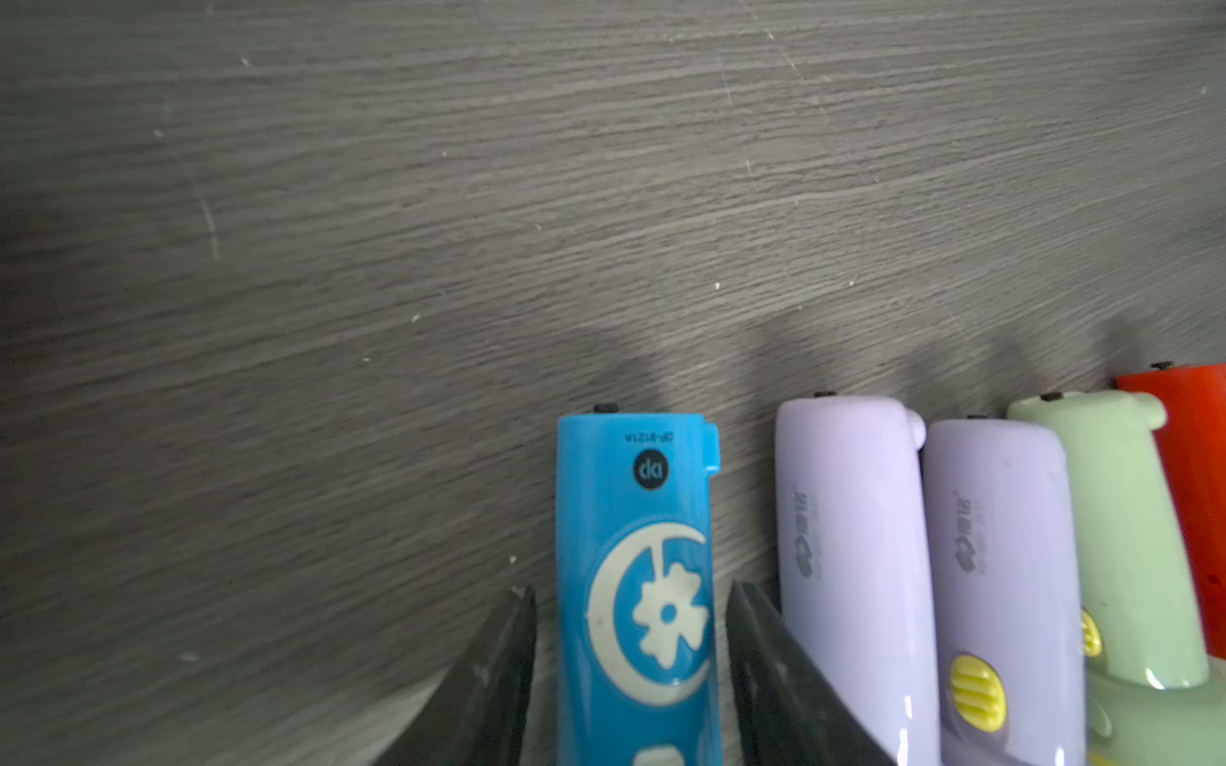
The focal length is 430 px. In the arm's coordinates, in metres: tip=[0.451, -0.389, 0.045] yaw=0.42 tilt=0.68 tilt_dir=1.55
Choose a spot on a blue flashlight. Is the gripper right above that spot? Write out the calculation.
Blue flashlight: pixel (634, 518)
Spot straight below the gripper: (625, 610)
Error right in the picture ≈ -0.005 m, ignoring height (the point only appears right of the landing spot because of the viewpoint)
Error up in the picture ≈ 0.022 m
Picture right, in the arm's axes = (cos(yaw), sin(yaw)) = (cos(0.42), sin(0.42)) = (0.913, 0.408)
Picture up, in the arm's axes = (-sin(yaw), cos(yaw)) = (-0.408, 0.913)
Move = error right × picture right + error up × picture up = -0.005 × (0.913, 0.408) + 0.022 × (-0.408, 0.913) = (-0.014, 0.018) m
Goal = tip + move = (0.451, -0.389) + (-0.014, 0.018) = (0.437, -0.371) m
Length of the move = √((-0.014)² + 0.018²) = 0.023 m
Lined up (within 0.02 m)? 0.023 ≥ 0.02, so no
